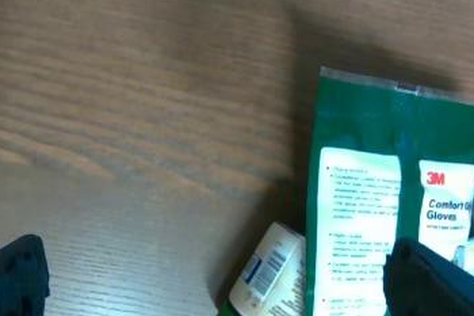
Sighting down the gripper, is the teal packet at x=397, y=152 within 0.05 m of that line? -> no
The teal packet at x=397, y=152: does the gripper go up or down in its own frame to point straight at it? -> down
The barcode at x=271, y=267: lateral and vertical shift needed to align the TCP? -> 0.035 m to the right, 0.129 m down
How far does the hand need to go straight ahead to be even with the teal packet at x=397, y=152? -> 0.149 m
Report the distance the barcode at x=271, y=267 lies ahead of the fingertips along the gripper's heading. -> 0.122 m
